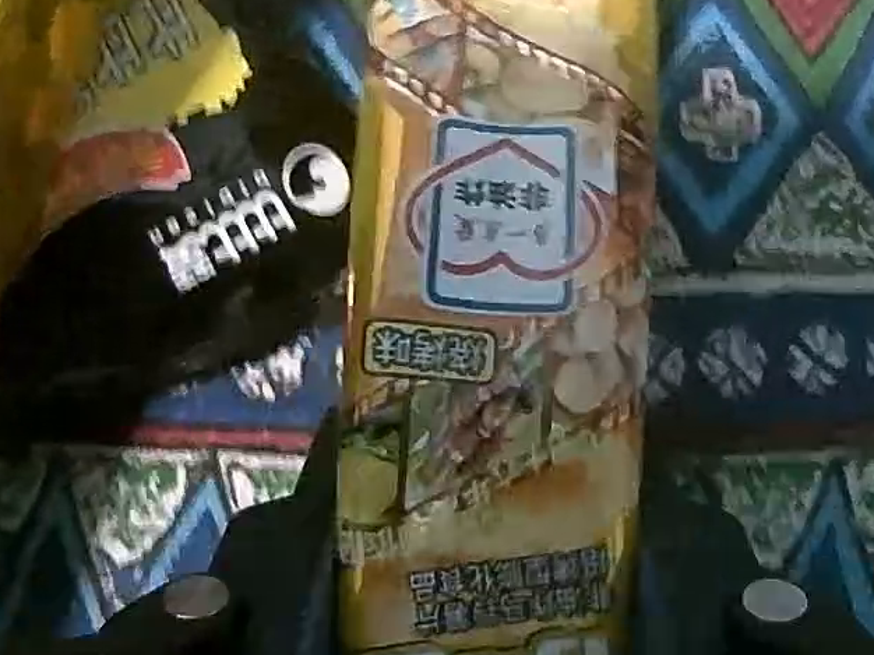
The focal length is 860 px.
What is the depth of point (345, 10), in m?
0.144
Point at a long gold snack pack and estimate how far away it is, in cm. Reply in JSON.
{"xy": [501, 205], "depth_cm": 10.0}
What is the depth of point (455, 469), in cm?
9.3
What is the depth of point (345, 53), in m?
0.142
